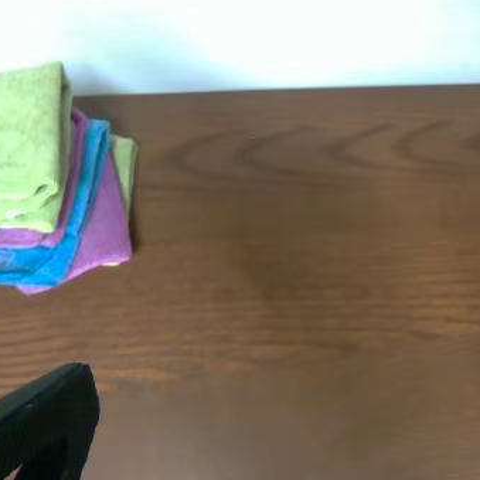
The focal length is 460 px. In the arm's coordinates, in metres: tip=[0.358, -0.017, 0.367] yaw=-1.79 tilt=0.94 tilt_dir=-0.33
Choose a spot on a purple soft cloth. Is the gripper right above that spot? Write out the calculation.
Purple soft cloth: at (6, 238)
Spot straight below the gripper: (237, 445)
Gap right in the picture ≈ -0.209 m
Gap up in the picture ≈ 0.152 m
Picture right, in the arm's axes = (cos(yaw), sin(yaw)) = (cos(-1.79), sin(-1.79)) = (-0.217, -0.976)
Picture up, in the arm's axes = (-sin(yaw), cos(yaw)) = (0.976, -0.217)
Move = gap right × picture right + gap up × picture up = -0.209 × (-0.217, -0.976) + 0.152 × (0.976, -0.217) = (0.194, 0.171) m
Target = tip + move = (0.358, -0.017) + (0.194, 0.171) = (0.552, 0.154) m
Distance to move = √(0.194² + 0.171²) = 0.259 m
Lined up (within 0.02 m)? 0.259 ≥ 0.02, so no
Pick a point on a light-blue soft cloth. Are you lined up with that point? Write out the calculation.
Light-blue soft cloth: at (12, 266)
Spot straight below the gripper: (237, 445)
Gap right in the picture ≈ -0.216 m
Gap up in the picture ≈ 0.141 m
Picture right, in the arm's axes = (cos(yaw), sin(yaw)) = (cos(-1.79), sin(-1.79)) = (-0.217, -0.976)
Picture up, in the arm's axes = (-sin(yaw), cos(yaw)) = (0.976, -0.217)
Move = gap right × picture right + gap up × picture up = -0.216 × (-0.217, -0.976) + 0.141 × (0.976, -0.217) = (0.184, 0.180) m
Target = tip + move = (0.358, -0.017) + (0.184, 0.180) = (0.542, 0.163) m
Distance to move = √(0.184² + 0.180²) = 0.257 m
Lined up (within 0.02 m)? 0.257 ≥ 0.02, so no
